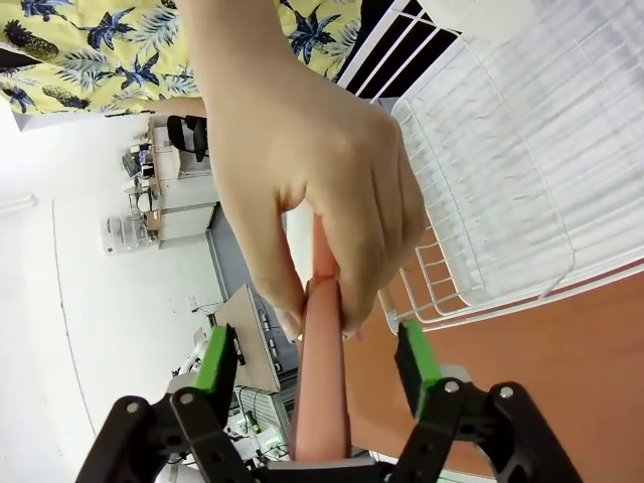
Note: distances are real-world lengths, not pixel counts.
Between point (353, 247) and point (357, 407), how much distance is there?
0.744 meters

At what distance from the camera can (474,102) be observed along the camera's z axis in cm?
40.9

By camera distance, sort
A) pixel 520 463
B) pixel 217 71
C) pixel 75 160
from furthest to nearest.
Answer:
pixel 75 160
pixel 217 71
pixel 520 463

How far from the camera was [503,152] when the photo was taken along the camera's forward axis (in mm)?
390

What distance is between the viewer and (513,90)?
355 mm

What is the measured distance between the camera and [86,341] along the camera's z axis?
3.896m

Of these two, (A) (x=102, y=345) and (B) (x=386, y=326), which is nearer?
(B) (x=386, y=326)

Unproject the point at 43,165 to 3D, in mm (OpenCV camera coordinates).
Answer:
(-3650, -1090, 3692)

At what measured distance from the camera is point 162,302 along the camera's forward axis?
4.574 meters

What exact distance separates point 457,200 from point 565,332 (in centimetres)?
22.4

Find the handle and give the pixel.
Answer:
(322, 401)

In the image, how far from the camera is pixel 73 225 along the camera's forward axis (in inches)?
168.05

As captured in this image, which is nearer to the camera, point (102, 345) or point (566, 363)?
point (566, 363)

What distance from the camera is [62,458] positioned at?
10.489 feet

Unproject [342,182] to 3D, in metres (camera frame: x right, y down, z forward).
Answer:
(0.008, -0.027, 0.146)

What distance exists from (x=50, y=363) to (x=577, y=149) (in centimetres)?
520.2

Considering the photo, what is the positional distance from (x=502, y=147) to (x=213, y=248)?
17.145 ft

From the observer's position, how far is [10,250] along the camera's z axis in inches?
145.99
